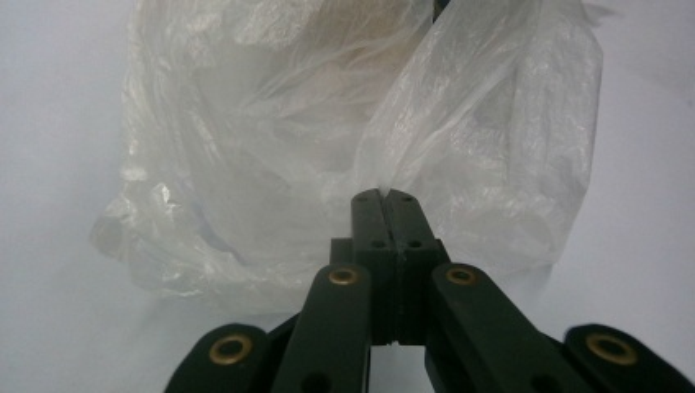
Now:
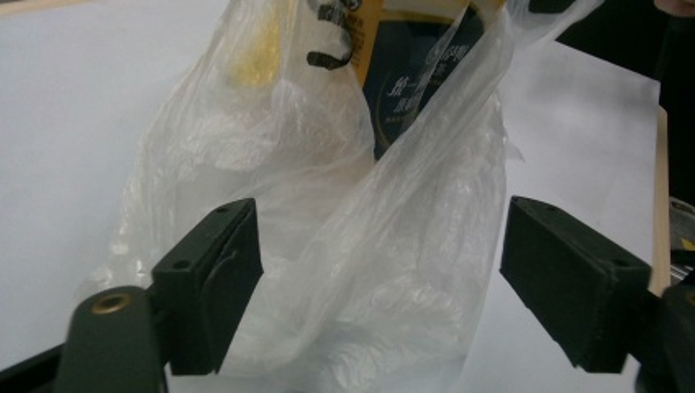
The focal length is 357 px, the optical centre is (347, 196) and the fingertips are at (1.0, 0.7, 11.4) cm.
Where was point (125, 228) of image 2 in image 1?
[135, 147]
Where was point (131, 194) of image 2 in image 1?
[134, 100]
